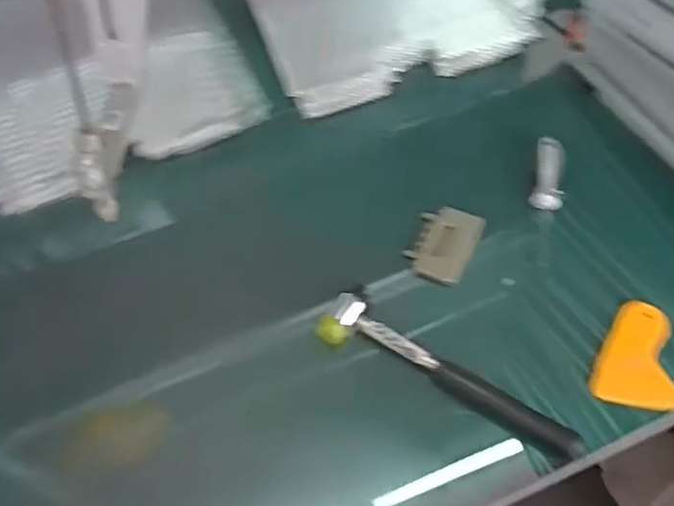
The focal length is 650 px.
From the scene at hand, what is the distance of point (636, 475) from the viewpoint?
116.2cm

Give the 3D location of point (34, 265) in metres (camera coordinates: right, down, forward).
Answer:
(-0.522, 0.021, 1.112)

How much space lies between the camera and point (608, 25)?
0.65 meters

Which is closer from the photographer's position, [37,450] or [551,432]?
[551,432]

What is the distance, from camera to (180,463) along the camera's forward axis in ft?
3.95

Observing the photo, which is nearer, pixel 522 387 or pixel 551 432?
pixel 551 432

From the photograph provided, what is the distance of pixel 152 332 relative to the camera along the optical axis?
1.26 meters

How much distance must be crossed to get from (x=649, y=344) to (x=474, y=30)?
0.40 m

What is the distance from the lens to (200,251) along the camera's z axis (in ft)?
3.90

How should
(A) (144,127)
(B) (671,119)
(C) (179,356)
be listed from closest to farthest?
(B) (671,119)
(A) (144,127)
(C) (179,356)

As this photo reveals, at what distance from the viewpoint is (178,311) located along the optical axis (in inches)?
48.41

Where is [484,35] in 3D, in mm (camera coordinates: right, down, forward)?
(171, -253, 750)

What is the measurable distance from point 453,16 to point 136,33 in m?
0.53

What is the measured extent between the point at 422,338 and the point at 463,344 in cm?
8.4

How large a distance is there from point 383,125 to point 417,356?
71.0 cm

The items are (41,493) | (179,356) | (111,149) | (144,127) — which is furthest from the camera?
(179,356)

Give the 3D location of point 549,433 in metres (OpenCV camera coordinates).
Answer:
(0.177, 0.150, 0.538)

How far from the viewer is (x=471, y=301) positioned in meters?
1.25

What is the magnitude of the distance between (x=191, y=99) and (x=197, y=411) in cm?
66.0

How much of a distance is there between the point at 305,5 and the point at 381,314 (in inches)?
26.59

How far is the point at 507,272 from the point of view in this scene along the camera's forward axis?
3.933 feet

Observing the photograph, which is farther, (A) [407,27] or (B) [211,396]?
(B) [211,396]

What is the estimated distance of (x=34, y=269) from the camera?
1117 mm
